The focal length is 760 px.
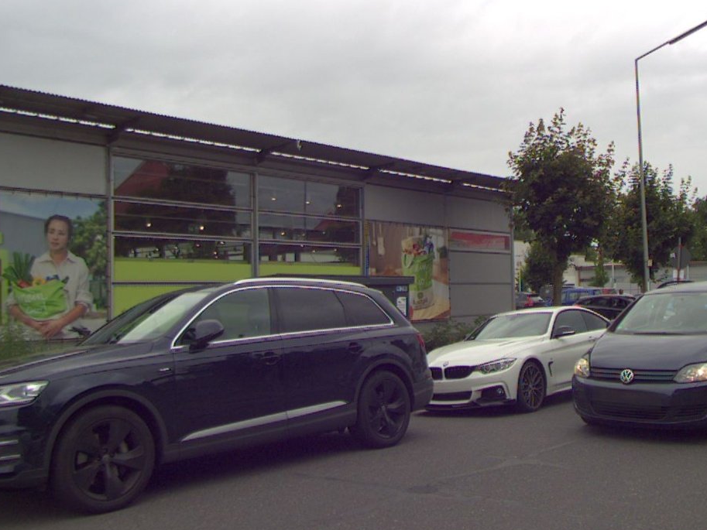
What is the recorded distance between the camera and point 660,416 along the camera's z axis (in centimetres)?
764

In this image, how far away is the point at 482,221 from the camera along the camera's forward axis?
25.5 m

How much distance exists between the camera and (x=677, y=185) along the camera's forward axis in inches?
1172

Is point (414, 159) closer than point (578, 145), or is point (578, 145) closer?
point (414, 159)

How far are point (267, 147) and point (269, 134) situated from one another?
3.22 ft

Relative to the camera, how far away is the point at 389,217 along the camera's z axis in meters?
22.2

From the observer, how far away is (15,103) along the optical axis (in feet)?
47.0

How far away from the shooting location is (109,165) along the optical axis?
16.3 m

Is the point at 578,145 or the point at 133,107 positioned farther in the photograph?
the point at 578,145

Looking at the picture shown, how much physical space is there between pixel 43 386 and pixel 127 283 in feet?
35.7

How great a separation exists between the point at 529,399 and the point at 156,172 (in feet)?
35.8

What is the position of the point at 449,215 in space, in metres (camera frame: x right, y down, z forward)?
(3.11, -1.53, 24.28)

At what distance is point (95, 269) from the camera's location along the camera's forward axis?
51.2ft

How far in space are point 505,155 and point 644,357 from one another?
15.5 m

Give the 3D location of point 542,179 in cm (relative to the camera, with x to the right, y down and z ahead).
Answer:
(547, -236, 2166)

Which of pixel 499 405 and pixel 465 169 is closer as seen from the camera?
pixel 499 405

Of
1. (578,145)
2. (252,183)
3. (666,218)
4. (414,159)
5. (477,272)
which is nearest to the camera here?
(252,183)

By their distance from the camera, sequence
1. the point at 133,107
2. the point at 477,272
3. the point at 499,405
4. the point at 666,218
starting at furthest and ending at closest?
1. the point at 666,218
2. the point at 477,272
3. the point at 133,107
4. the point at 499,405

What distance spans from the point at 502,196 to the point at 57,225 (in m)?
13.1

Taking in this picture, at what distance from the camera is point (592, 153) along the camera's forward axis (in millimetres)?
22396

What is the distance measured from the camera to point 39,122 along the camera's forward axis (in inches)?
593

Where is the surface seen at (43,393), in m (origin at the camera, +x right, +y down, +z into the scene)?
(-2.18, 0.88, 5.52)

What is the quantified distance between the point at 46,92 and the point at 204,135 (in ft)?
13.7
